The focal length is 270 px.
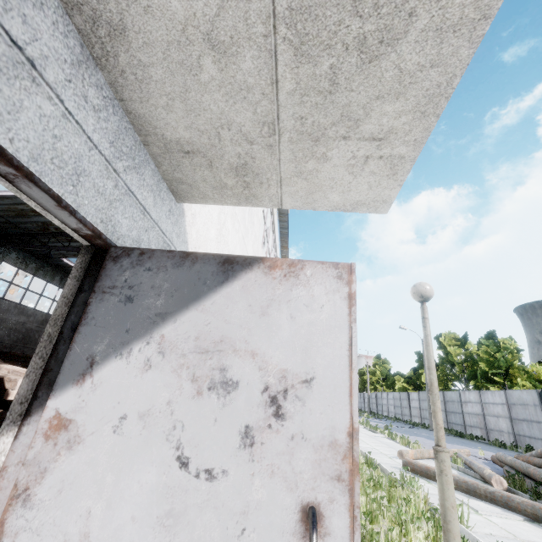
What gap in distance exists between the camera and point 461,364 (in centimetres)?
2975

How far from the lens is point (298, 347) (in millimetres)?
1073

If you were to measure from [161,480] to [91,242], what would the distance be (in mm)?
1065

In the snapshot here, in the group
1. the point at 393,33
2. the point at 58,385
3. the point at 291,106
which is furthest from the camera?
the point at 291,106

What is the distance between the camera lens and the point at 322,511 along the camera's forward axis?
86 cm

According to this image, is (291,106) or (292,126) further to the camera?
(292,126)

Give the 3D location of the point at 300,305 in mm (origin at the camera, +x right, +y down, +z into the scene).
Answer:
(123, 145, 1144)

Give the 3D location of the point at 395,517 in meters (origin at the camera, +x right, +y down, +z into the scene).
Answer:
(1.97, 3.91, 4.30)

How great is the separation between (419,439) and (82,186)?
72.1 feet

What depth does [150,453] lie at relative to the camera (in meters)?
0.95

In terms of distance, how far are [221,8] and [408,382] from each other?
167 feet

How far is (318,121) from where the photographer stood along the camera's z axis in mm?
1290

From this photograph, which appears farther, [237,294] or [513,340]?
[513,340]

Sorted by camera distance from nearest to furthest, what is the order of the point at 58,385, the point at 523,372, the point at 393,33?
the point at 393,33 → the point at 58,385 → the point at 523,372

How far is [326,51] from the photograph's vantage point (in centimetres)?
103

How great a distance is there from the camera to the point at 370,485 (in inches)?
232

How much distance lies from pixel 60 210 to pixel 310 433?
127 cm

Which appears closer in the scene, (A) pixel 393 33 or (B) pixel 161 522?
(B) pixel 161 522

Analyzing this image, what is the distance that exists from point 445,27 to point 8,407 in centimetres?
943

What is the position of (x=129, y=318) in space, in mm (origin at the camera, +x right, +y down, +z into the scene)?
(-606, 202, 1165)

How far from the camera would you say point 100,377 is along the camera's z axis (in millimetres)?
1070

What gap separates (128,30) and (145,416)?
4.79ft

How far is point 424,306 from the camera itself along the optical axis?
12.9 ft
